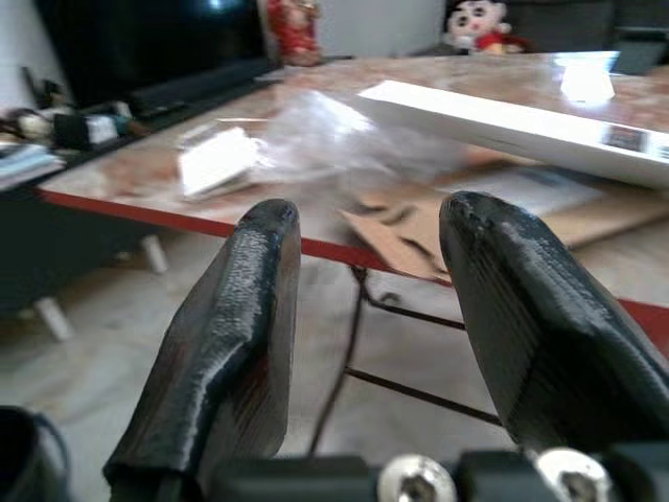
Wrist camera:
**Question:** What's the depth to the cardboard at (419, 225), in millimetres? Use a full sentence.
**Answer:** The estimated depth of the cardboard at (419, 225) from the camera is 291 mm.

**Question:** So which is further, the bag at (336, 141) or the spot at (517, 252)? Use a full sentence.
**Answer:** Between the bag at (336, 141) and the spot at (517, 252), the object deeper in the scene is the bag at (336, 141).

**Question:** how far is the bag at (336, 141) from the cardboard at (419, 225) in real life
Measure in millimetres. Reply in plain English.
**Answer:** Straight-line distance, the cardboard at (419, 225) to the bag at (336, 141): 121 mm.

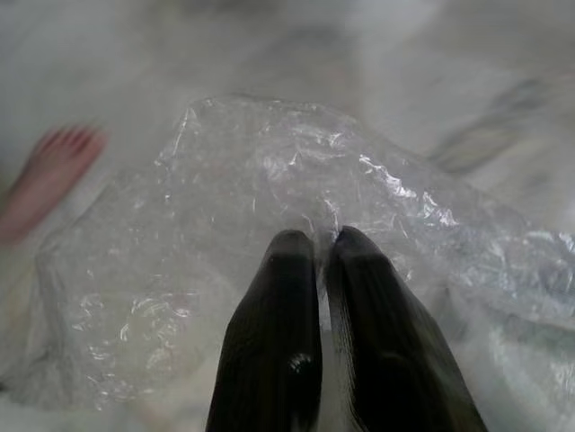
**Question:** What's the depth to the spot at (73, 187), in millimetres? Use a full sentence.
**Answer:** The estimated depth of the spot at (73, 187) from the camera is 683 mm.

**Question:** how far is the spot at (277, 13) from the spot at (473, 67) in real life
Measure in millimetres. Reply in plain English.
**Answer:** Straight-line distance, the spot at (473, 67) to the spot at (277, 13): 432 mm.

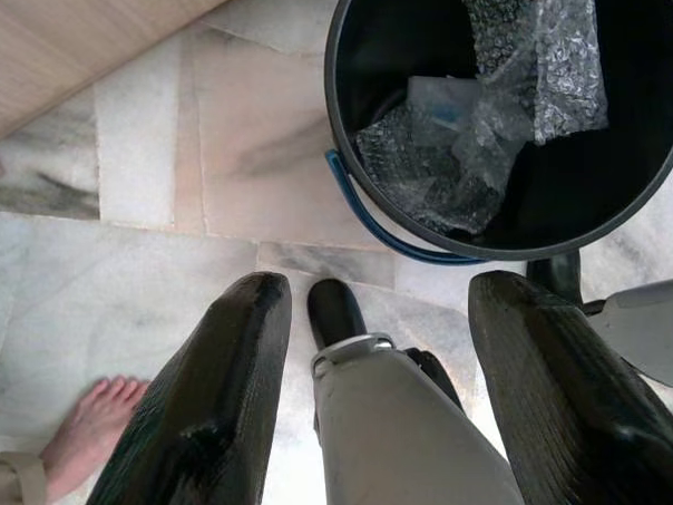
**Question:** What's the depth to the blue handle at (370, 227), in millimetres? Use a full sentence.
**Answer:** The estimated depth of the blue handle at (370, 227) from the camera is 406 mm.

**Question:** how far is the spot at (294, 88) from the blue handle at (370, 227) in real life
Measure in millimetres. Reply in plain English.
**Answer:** Straight-line distance, the blue handle at (370, 227) to the spot at (294, 88): 335 mm.

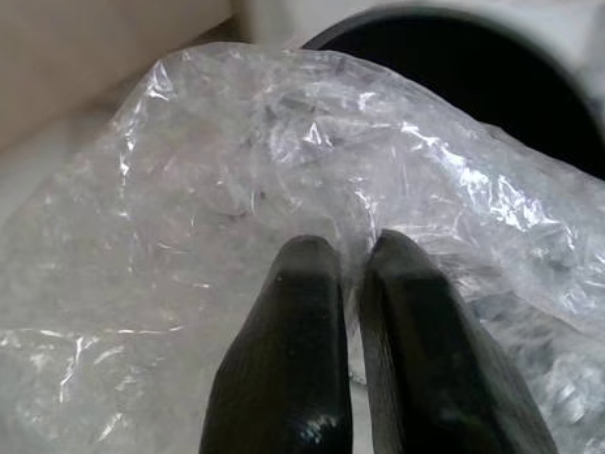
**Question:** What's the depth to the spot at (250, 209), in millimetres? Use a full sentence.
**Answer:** The estimated depth of the spot at (250, 209) from the camera is 116 mm.

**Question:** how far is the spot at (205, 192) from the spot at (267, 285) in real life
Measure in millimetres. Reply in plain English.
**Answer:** Straight-line distance, the spot at (267, 285) to the spot at (205, 192): 53 mm.

